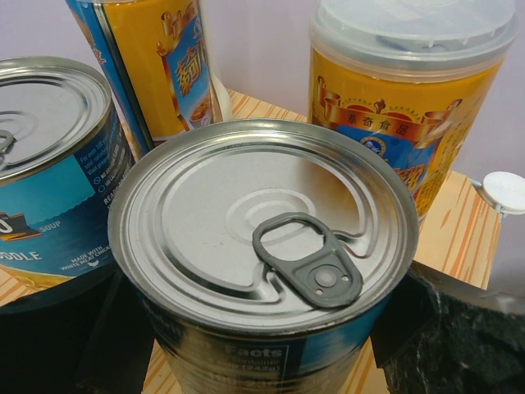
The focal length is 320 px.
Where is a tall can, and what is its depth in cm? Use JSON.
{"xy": [404, 73], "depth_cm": 9.1}
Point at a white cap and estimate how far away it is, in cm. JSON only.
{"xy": [502, 188], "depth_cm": 22.7}
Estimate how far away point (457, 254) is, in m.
0.20
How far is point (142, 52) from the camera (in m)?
0.17
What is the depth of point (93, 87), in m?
0.14
